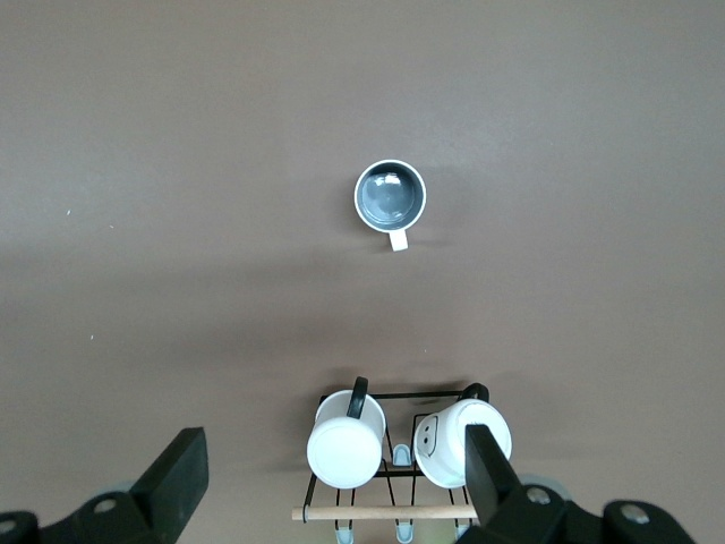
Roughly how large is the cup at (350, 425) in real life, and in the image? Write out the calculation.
Real size: about 12.8 cm
Edge pixels: (335, 486), (362, 377)
Size in the image = sqrt((362 - 335)^2 + (486 - 377)^2) = 112 px
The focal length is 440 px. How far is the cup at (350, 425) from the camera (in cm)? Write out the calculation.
Distance from the camera = focal length * real size / size in the image = 440 * 12.8 / 112 = 50.3 cm
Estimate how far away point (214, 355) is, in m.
0.652
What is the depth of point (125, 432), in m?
0.684
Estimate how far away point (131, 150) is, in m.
0.599
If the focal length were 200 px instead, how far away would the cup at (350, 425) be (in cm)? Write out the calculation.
Distance from the camera = focal length * real size / size in the image = 200 * 12.8 / 112 = 22.9 cm
